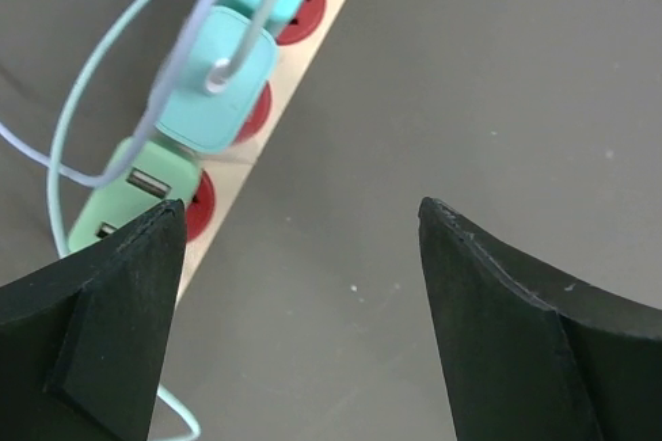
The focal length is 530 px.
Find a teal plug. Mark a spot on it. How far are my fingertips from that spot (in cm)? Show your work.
Where the fingertips would meet: pixel (300, 213), depth ≈ 14.9 cm
Teal plug: pixel (164, 174), depth ≈ 15.4 cm
Ahead = object depth - fingertip depth = 15.4 - 14.9 = 0.5 cm
Right of the fingertips ≈ -3.9 cm
Down from the fingertips ≈ -1.1 cm
Straight-line distance = √(ahead² + right² + down²) = √(0.5² + (-3.9)² + (-1.1)²) = 4.1 cm
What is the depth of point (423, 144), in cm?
25.0
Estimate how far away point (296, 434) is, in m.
0.244
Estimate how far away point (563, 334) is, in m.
0.066
